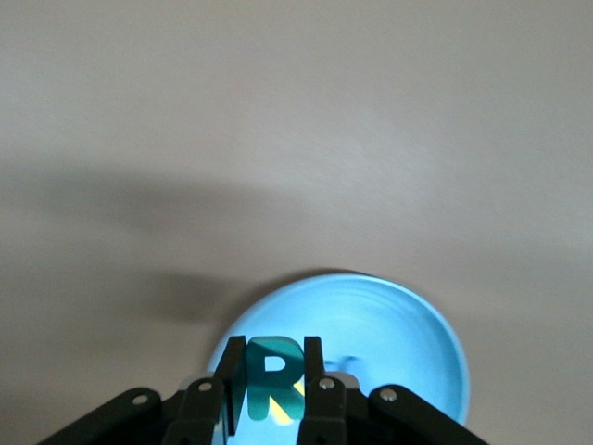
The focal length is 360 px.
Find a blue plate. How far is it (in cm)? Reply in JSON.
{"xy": [389, 324], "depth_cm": 27.8}
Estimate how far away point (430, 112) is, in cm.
27.2
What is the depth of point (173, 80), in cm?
25.0
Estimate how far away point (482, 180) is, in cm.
28.1
